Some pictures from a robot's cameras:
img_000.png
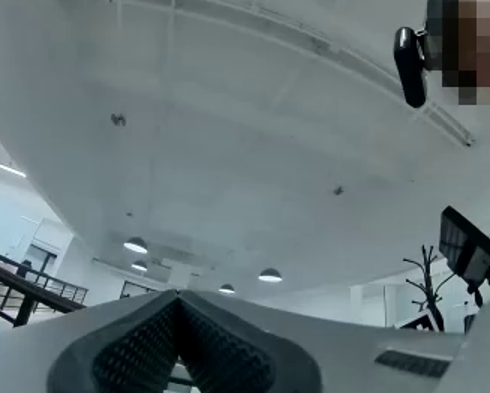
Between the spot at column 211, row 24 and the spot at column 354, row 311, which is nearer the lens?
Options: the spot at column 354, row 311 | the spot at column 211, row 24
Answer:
the spot at column 211, row 24
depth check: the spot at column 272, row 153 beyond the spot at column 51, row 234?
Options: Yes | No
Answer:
No
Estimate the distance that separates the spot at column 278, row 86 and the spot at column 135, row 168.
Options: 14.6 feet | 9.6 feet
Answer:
9.6 feet
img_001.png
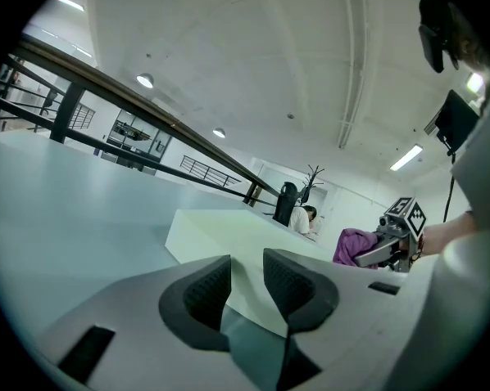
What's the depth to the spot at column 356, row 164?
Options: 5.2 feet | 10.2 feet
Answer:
10.2 feet
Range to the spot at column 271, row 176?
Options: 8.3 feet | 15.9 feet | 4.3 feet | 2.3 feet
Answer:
15.9 feet
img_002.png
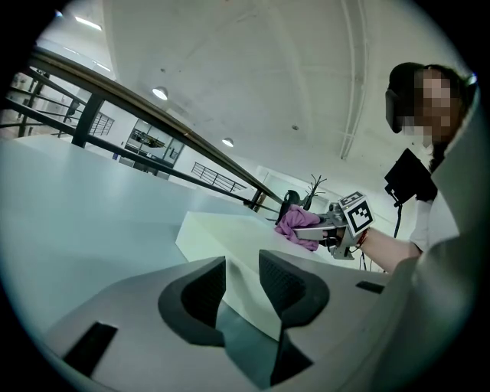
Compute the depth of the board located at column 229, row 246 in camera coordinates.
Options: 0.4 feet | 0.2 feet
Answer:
0.4 feet
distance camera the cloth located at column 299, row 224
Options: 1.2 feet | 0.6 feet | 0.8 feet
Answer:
0.8 feet
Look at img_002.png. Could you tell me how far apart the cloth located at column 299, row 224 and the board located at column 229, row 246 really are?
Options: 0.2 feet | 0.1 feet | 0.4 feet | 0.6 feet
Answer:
0.6 feet
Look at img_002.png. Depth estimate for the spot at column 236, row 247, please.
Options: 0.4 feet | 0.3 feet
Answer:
0.4 feet
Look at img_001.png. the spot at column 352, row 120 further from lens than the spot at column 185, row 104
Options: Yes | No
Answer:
No
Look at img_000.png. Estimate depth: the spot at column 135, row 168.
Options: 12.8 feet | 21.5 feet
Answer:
12.8 feet
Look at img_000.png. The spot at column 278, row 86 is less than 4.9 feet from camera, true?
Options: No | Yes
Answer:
No
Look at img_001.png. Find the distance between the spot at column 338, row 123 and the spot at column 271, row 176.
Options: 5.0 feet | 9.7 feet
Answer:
9.7 feet
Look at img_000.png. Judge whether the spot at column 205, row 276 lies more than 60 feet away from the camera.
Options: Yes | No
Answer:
No
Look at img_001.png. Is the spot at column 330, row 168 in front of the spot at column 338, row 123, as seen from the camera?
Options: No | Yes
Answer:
No
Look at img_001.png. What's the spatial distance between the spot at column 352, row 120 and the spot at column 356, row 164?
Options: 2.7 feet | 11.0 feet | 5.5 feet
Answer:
5.5 feet
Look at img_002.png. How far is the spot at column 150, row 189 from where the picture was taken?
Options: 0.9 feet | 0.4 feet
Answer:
0.9 feet
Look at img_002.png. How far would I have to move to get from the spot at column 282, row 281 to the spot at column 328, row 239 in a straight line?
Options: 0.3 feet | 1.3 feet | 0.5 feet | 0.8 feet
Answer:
0.8 feet
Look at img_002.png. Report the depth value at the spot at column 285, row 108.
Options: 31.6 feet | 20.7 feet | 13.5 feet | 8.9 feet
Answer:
8.9 feet
